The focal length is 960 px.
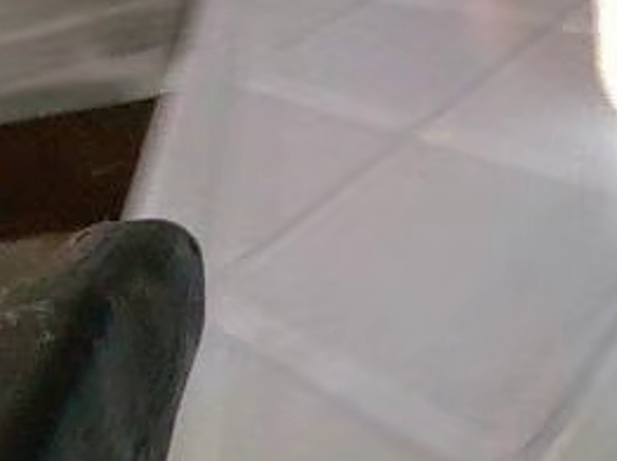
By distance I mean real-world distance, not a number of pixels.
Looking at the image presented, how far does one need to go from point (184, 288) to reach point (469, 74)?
288 millimetres

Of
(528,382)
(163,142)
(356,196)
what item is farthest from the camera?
(163,142)

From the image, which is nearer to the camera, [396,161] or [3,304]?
[3,304]

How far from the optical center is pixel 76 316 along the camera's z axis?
0.08 metres

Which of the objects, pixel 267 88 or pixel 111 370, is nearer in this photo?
pixel 111 370

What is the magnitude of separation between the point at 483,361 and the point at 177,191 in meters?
0.15

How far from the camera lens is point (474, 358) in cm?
22.6

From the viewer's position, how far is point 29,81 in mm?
455

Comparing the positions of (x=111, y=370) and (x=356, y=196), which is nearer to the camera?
(x=111, y=370)

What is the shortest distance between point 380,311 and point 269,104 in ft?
0.51

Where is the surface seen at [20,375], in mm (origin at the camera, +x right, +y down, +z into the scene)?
(-20, 10, 71)

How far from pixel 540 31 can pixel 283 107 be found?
0.374 feet

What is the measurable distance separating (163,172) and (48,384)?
284 millimetres

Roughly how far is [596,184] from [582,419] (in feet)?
0.33

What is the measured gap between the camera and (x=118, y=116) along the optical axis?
456 millimetres

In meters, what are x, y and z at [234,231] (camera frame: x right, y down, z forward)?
(-0.022, 0.000, 0.302)

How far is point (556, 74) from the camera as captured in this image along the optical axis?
355 mm

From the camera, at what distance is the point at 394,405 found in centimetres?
21.7

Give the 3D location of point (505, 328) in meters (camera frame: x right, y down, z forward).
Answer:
(0.048, 0.024, 0.233)

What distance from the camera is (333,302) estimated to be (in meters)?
0.26

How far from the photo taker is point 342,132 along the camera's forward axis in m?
0.35

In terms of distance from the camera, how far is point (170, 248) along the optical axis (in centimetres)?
9.8

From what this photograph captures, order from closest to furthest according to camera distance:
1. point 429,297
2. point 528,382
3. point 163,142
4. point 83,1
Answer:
point 528,382 → point 429,297 → point 163,142 → point 83,1
